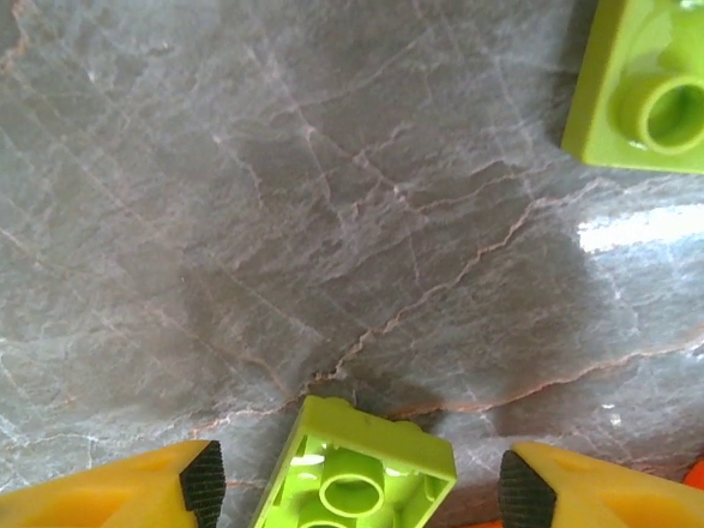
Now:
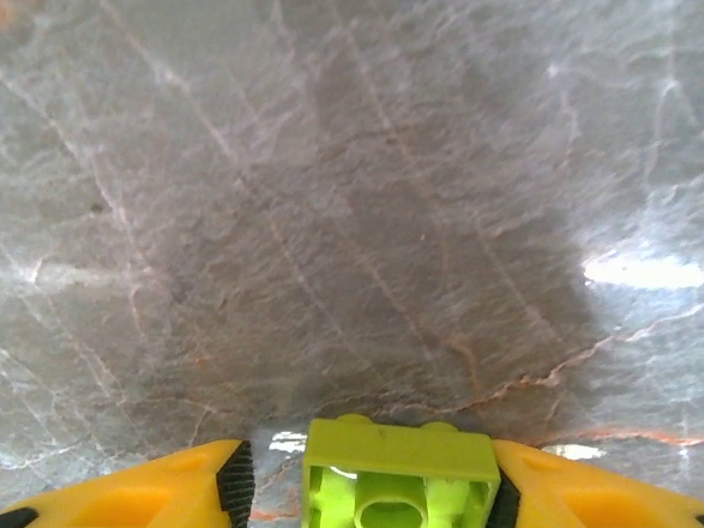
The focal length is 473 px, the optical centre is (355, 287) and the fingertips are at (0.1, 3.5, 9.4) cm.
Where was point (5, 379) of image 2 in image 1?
out of view
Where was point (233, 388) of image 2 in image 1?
[102, 419]
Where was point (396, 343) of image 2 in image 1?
[204, 364]
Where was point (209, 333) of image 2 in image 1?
[65, 379]
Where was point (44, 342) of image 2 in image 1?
out of view
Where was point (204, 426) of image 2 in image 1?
[94, 453]
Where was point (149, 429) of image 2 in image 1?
[55, 461]
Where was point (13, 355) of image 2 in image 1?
out of view
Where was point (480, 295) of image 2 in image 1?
[248, 316]
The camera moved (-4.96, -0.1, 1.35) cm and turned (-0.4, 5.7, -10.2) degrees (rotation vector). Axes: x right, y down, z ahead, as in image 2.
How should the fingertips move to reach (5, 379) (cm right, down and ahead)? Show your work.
Match in image 1: out of view, so can't triangulate
Depth ≈ 8.9 cm
Right of the camera = (x - centre x) · depth / focal length = (5 - 355) · 8.9 / 473 = -6.6 cm
Down from the camera = (y - centre y) · depth / focal length = (379 - 287) · 8.9 / 473 = 1.7 cm
Offset = (right, down, depth) - fingertips = (-6.6, 1.7, 8.9) - (0.1, 3.5, 9.4) = (-6.7, -1.8, -0.5) cm
Would closing now pinch that exact spot? no
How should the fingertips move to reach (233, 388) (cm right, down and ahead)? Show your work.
Match in image 1: (102, 419)
Lens distortion: small
Corrected for the turn = (102, 419) rotated by (0.4, -5.7, 10.2) degrees = (18, 370)
Disparity in x = 18 - 233 = -215 px
Pixels from centre = 18 - 355 = -337 px
Depth = (focal length · move right - pixels from centre · move ahead) / disparity = (473 · (-4.96) - (-337) · 1.35) / (-215) = (-2346.08 - (-454.95)) / (-215) = -1891.13 / (-215) = 8.8 cm
Right of the camera = (x - centre x) · depth / focal length = (233 - 355) · 8.8 / 473 = -2.3 cm
Down from the camera = (y - centre y) · depth / focal length = (388 - 287) · 8.8 / 473 = 1.9 cm
Offset = (right, down, depth) - fingertips = (-2.3, 1.9, 8.8) - (0.1, 3.5, 9.4) = (-2.4, -1.6, -0.6) cm
Would closing now pinch that exact spot? maybe
